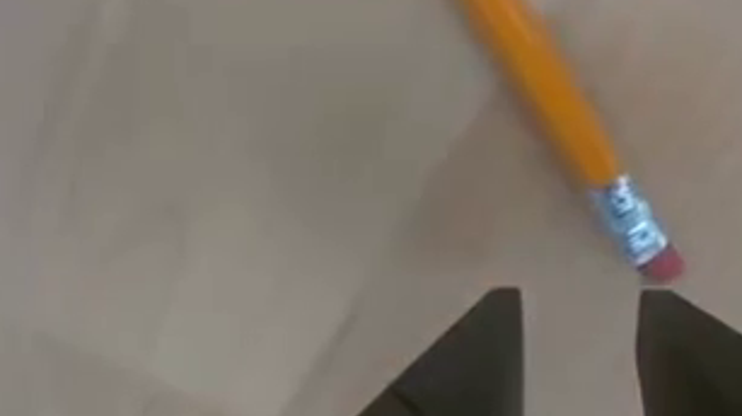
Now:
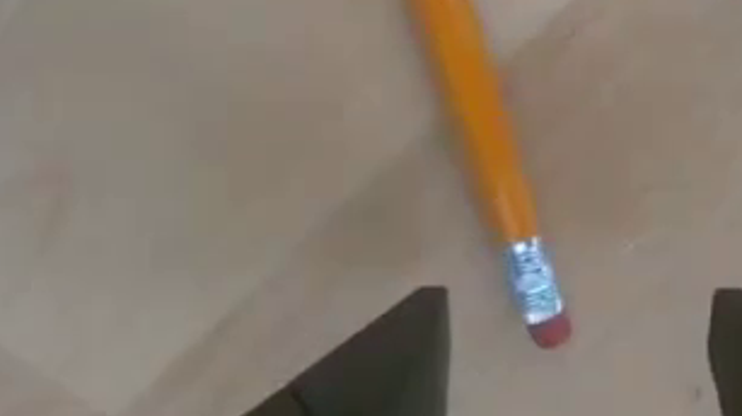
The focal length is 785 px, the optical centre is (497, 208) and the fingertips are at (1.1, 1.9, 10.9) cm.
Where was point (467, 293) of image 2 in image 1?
[566, 248]
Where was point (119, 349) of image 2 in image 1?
[256, 364]
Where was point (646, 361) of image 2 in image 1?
out of view
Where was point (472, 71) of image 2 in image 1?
[521, 31]
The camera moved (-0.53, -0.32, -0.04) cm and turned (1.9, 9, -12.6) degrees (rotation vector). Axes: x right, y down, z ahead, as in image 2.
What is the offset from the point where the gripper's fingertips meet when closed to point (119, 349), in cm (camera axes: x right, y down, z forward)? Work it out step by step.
Match in image 1: (256, 364)
Lens distortion: small
With the camera's turn undone = (256, 364) rotated by (-1.9, -9, 12.6) degrees = (78, 328)
Parallax in x = 78 − 119 = -41 px
Pixels from centre = 78 − 497 = -419 px
Depth = (focal length × move right − pixels from centre × move ahead) / parallax = (785 × (-0.53) − (-419) × (-0.04)) / (-41) = (-416.05 − 16.76) / (-41) = -432.81 / (-41) = 10.6 cm
Right of the camera = (x − centre x) × depth / focal length = (119 − 497) × 10.6 / 785 = -5.1 cm
Down from the camera = (y − centre y) × depth / focal length = (349 − 208) × 10.6 / 785 = 1.9 cm
Offset = (right, down, depth) − fingertips = (-5.1, 1.9, 10.6) − (1.1, 1.9, 10.9) = (-6.2, 0.0, -0.3) cm
Between the fingers? no
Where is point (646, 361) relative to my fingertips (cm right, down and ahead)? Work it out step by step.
Match in image 1: out of view, so can't triangulate
Depth by eye ≈ 13.7 cm
Right of the camera = (x − centre x) × depth / focal length = (646 − 497) × 13.7 / 785 = 2.6 cm
Down from the camera = (y − centre y) × depth / focal length = (361 − 208) × 13.7 / 785 = 2.7 cm
Offset = (right, down, depth) − fingertips = (2.6, 2.7, 13.7) − (1.1, 1.9, 10.9) = (1.5, 0.8, 2.8) cm
Between the fingers? no
